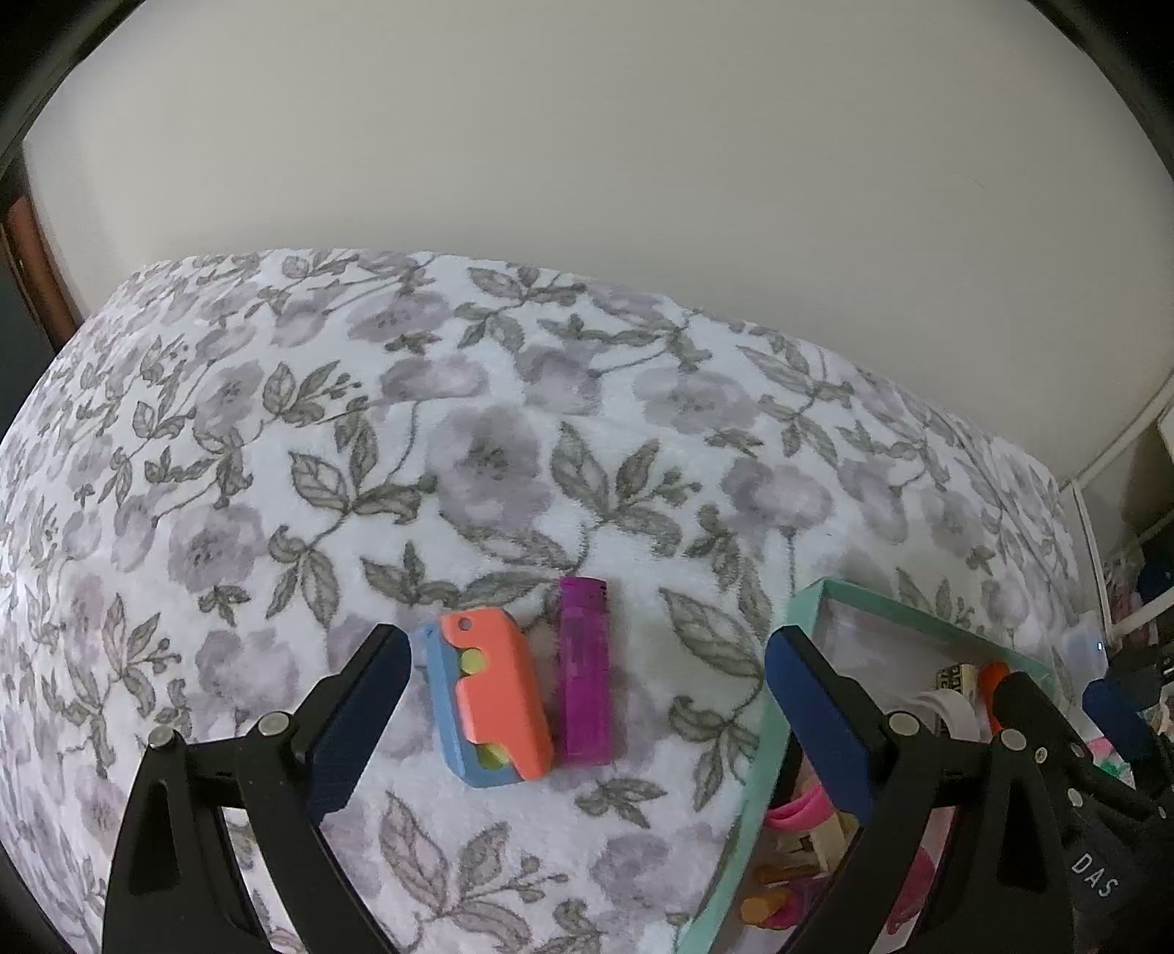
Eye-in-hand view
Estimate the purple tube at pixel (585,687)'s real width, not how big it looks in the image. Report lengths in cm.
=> Around 2.0 cm.
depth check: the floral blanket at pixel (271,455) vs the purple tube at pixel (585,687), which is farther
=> The floral blanket.
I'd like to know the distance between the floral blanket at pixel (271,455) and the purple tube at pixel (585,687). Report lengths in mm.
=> Around 216 mm.
